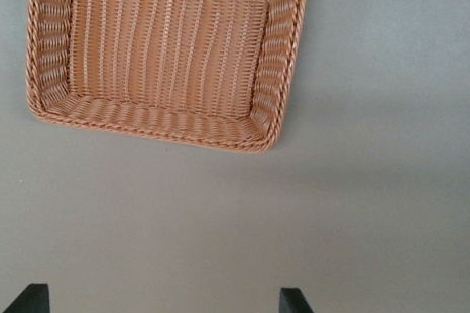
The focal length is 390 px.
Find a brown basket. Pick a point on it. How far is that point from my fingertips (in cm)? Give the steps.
Where the fingertips would meet: pixel (165, 308), depth ≈ 16.4 cm
Brown basket: pixel (160, 39), depth ≈ 55.3 cm
Forward = object depth - fingertip depth = 55.3 - 16.4 = 38.9 cm
Right of the fingertips ≈ -3.1 cm
Down from the fingertips ≈ -23.3 cm
Total distance = sqrt(forward^2 + right^2 + down^2) = sqrt(38.9^2 + (-3.1)^2 + (-23.3)^2) = 45.5 cm
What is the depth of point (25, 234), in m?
0.634
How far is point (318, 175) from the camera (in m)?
0.600
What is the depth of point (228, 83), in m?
0.566
